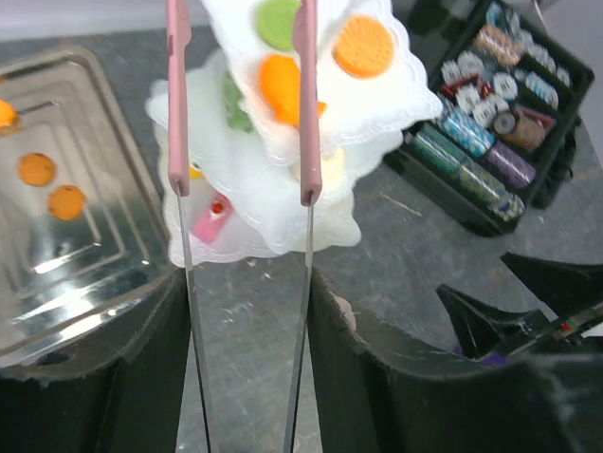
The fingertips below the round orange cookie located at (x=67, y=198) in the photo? yes
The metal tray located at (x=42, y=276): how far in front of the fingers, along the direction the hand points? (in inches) 7.1 in
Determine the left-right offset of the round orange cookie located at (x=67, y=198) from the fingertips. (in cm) left by 22.2 cm
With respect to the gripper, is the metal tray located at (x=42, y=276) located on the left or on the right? left
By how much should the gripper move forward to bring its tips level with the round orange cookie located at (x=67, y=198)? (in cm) 26.1 cm
